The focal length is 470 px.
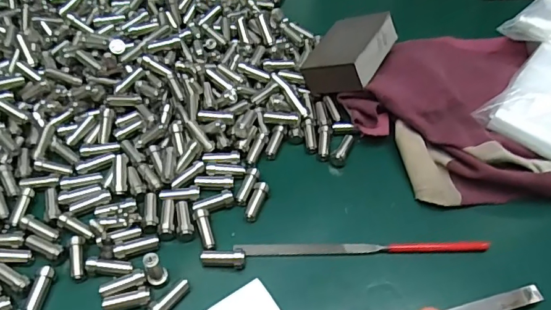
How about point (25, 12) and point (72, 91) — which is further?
point (25, 12)

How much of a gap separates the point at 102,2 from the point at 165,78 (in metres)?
0.117

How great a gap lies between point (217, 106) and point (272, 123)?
4.2 centimetres

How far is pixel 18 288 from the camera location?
0.271 metres

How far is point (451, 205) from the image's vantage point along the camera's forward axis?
311 mm

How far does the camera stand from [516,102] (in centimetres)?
33.2

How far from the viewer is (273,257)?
11.48 inches

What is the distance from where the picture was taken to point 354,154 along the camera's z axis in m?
0.345

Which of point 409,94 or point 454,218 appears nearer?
point 454,218

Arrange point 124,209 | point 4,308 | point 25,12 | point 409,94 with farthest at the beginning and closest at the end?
point 25,12 > point 409,94 > point 124,209 > point 4,308

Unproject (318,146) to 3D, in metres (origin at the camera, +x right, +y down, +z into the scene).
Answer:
(0.031, -0.006, 0.339)

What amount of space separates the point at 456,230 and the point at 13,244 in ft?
0.903

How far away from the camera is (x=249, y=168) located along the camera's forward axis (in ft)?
1.073

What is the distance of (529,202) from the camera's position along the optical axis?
0.315 meters

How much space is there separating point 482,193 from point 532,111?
6.8 centimetres

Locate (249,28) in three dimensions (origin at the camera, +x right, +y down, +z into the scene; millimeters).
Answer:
(-22, -108, 404)

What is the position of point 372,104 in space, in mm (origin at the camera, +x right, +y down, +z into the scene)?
(69, -36, 337)

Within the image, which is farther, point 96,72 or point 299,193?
point 96,72

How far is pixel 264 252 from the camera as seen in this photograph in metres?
0.294

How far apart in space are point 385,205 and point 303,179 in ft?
0.193

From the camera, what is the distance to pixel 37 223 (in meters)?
0.297

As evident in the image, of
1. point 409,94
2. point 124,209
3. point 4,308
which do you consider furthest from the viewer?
point 409,94

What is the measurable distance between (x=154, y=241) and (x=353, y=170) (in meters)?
0.144
